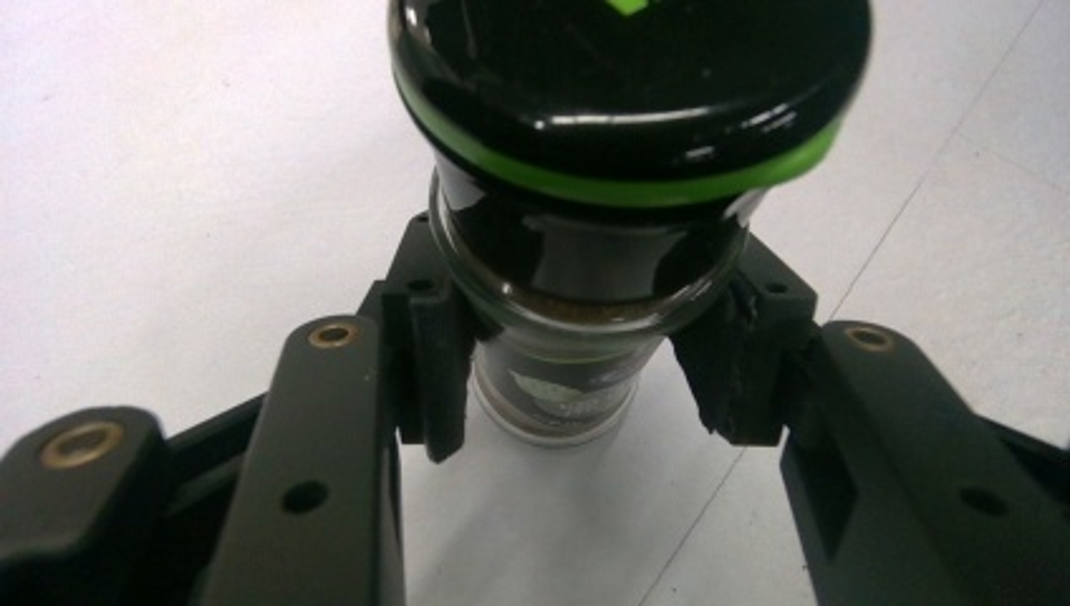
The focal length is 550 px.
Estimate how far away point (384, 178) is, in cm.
16.7
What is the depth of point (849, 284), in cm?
15.7
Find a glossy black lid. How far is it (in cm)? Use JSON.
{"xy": [677, 94], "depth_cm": 3.6}
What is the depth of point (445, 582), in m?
0.122
